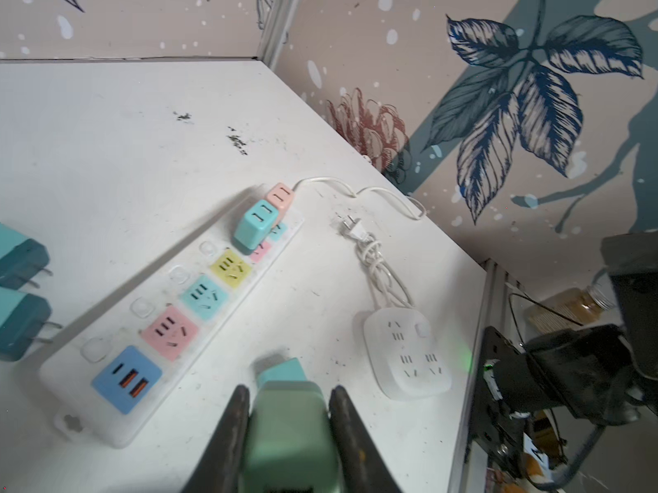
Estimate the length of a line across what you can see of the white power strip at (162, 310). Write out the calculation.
Physical size ≈ 32.3 cm
Endpoints: (75, 417), (264, 187)
Size in pixels = √((264 - 75)² + (417 - 187)²) = 298 px
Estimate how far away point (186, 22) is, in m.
0.547
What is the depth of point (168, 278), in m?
0.259
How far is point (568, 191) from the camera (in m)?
0.496
